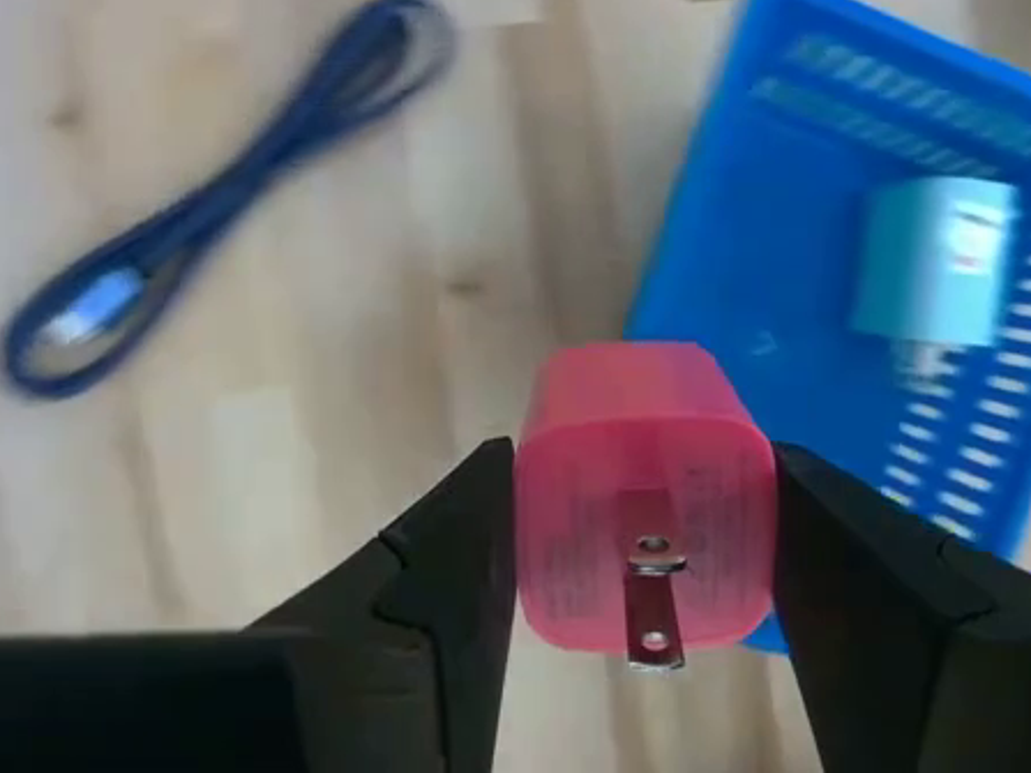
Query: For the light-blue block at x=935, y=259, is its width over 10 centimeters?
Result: No.
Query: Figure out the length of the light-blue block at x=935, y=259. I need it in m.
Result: Around 0.060 meters, longest side.
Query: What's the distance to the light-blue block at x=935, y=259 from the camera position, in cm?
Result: Close to 19.4 centimeters.
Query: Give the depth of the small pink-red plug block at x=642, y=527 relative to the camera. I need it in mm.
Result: The small pink-red plug block at x=642, y=527 sits about 92 millimeters away.
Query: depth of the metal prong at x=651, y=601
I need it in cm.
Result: 8.8 centimeters, roughly.
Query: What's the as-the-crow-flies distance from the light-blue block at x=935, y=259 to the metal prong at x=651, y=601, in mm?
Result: The distance is about 145 millimeters.
